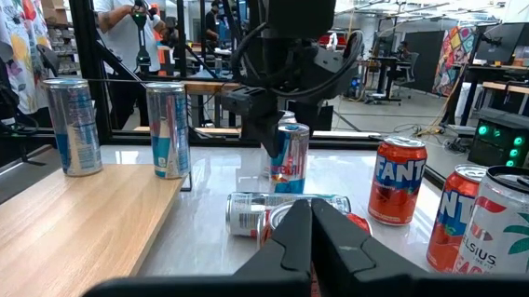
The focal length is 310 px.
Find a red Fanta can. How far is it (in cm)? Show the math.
Pixel: (400, 164)
Endpoints: (388, 224), (405, 138)
Size in the image = √((405 − 388)² + (224 − 138)²) = 88 px
True size ≈ 12.5 cm
Depth = focal length × true size / size in the image = 310 × 12.5 / 88 = 44.0 cm
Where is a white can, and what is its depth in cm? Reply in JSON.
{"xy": [524, 213], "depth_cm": 19.8}
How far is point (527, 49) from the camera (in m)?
2.964
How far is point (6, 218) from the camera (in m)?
0.315
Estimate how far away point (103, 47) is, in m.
0.680
